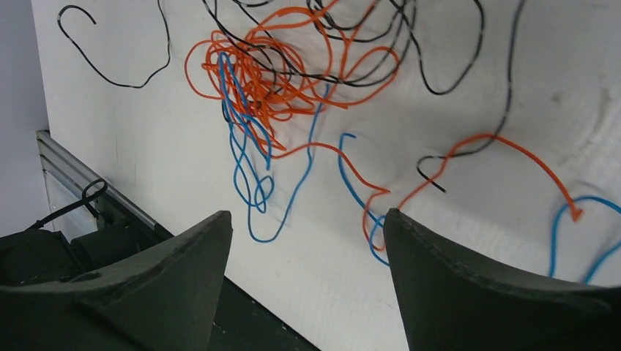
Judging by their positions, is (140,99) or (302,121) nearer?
(302,121)

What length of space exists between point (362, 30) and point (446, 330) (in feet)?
0.53

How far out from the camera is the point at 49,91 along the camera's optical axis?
459mm

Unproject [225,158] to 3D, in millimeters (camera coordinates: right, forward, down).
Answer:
(-75, 276, -18)

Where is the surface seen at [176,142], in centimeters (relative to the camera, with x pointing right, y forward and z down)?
(-13.4, 31.3, -3.6)

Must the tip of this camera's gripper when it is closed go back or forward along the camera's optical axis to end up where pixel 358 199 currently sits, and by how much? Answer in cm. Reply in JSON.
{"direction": "forward", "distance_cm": 6.3}

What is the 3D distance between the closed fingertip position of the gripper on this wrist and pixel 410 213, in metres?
0.08

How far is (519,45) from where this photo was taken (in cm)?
14.5

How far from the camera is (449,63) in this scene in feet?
0.54

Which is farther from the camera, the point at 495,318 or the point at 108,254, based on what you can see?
the point at 108,254

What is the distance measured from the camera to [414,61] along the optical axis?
172 millimetres

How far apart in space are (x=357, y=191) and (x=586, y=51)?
0.13m

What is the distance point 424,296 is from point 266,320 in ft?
0.76

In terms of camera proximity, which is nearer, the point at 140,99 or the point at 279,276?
the point at 279,276

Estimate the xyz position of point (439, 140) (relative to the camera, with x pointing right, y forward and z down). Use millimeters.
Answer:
(71, 175, -21)

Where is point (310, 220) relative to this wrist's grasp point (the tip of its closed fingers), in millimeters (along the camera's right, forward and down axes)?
(1, 90, 14)

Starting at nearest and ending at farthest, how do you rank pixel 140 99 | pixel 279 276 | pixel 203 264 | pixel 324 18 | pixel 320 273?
pixel 203 264, pixel 324 18, pixel 320 273, pixel 279 276, pixel 140 99

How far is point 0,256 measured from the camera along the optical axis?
31.4 centimetres

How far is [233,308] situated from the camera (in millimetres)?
324

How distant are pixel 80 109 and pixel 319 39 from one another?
379 millimetres

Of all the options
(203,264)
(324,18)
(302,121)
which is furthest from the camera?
(302,121)

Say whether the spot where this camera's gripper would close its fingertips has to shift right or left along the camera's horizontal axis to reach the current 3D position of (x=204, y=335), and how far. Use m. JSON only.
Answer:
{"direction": "left", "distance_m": 0.037}

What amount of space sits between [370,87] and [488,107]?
0.07 meters

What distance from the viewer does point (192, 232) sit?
11.1 centimetres

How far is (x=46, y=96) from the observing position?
18.42 inches

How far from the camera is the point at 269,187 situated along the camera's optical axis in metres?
0.26

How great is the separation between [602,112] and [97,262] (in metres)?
0.44
